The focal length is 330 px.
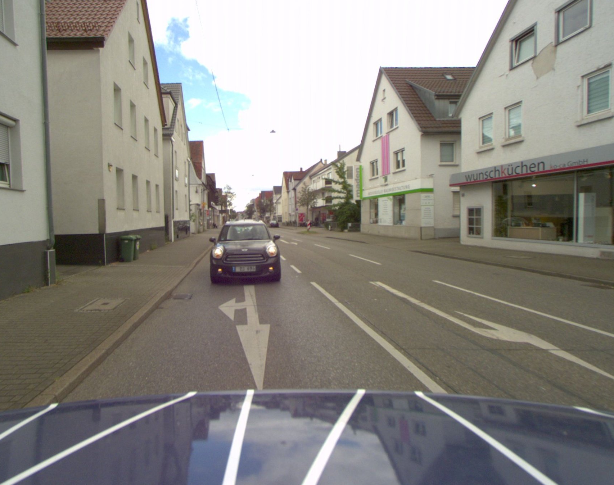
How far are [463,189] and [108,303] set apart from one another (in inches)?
672

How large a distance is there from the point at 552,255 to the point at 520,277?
4.31 m

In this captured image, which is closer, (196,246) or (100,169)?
(100,169)

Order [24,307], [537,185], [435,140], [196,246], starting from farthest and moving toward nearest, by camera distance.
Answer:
[435,140] → [196,246] → [537,185] → [24,307]

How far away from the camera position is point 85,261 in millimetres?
9474

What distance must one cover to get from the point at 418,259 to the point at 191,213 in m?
21.9

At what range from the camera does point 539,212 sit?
1839 centimetres

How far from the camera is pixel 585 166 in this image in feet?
38.6

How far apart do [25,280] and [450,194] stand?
21.8 meters

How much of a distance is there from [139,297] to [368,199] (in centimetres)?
2500

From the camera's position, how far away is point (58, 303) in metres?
5.77

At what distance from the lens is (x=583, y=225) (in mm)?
12581

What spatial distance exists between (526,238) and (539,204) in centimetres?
450

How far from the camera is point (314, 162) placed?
66568 millimetres

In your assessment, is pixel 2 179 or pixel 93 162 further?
pixel 93 162

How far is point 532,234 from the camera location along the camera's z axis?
15.0 meters

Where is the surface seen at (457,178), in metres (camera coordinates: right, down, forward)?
(7.09, -3.20, 17.46)

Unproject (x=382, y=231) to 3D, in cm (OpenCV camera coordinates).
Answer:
(551, -94, 2702)

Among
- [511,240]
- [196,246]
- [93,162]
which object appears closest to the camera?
[93,162]

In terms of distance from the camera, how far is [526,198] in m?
18.2

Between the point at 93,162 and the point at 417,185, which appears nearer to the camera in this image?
the point at 93,162

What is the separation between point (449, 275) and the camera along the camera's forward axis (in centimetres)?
989

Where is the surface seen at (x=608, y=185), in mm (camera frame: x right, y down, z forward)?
(11927, -2395, 15585)
